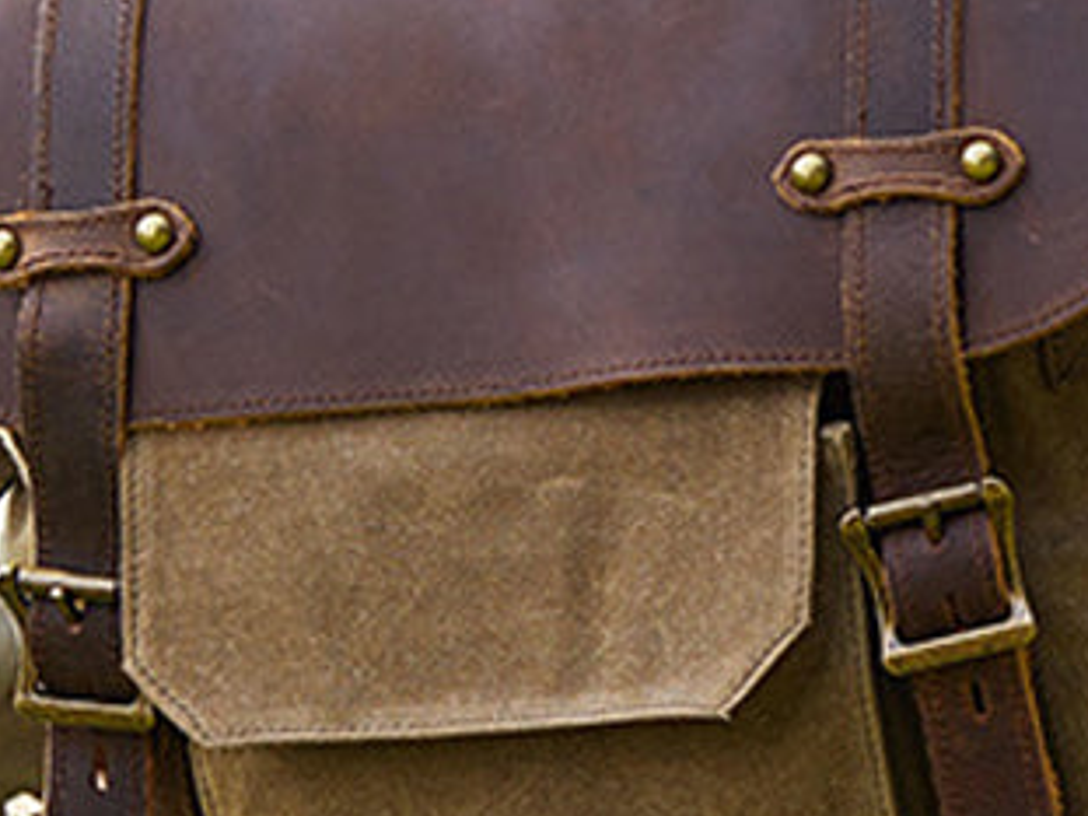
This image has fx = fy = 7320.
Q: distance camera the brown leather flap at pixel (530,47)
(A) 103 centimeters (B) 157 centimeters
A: (B) 157 centimeters
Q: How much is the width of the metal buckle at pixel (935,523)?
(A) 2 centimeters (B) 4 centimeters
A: (B) 4 centimeters
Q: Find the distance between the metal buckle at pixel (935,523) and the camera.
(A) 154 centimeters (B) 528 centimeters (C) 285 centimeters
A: (A) 154 centimeters
